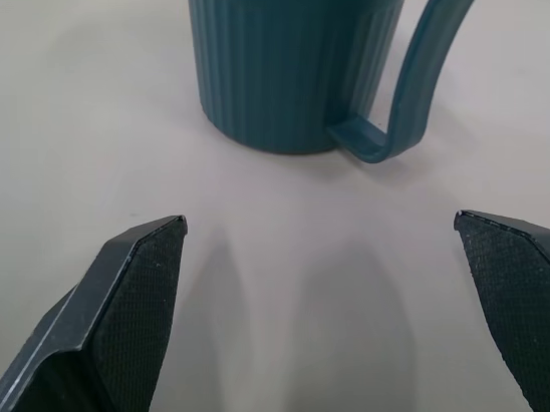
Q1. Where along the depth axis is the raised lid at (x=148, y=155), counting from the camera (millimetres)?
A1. Can't see any raised lid.

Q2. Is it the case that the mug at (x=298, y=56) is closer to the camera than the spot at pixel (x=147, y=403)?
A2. No.

